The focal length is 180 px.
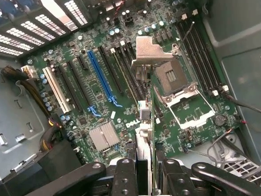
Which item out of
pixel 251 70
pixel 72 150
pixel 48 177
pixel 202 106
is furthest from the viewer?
pixel 202 106

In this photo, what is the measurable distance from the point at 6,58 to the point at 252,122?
42.6 centimetres

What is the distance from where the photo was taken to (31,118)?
278 mm

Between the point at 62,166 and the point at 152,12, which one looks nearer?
the point at 62,166

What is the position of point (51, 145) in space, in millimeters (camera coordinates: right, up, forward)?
(-118, -70, 262)

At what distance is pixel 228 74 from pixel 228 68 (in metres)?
0.013

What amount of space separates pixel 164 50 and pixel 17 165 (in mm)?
277

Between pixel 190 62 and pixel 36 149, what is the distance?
0.950 ft

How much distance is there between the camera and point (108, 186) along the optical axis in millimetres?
98

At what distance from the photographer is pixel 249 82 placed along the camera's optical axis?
261 mm

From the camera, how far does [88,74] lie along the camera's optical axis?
12.48 inches

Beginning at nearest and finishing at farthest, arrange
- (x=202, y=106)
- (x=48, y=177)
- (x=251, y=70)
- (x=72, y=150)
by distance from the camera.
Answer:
(x=48, y=177)
(x=251, y=70)
(x=72, y=150)
(x=202, y=106)

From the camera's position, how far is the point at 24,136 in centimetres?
24.5

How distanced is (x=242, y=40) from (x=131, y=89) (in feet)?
0.608

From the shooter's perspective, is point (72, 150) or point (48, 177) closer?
point (48, 177)

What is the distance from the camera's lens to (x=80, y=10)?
249mm

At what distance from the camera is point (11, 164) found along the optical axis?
20.4cm

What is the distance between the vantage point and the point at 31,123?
0.897 feet

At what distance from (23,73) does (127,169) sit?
0.242m

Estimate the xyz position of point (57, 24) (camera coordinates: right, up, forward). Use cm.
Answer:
(-10.8, 10.9, 25.9)

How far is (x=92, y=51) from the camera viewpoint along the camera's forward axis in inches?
12.25

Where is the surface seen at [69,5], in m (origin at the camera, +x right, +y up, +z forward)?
(-0.078, 0.120, 0.224)

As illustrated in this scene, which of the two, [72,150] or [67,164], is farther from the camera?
[72,150]
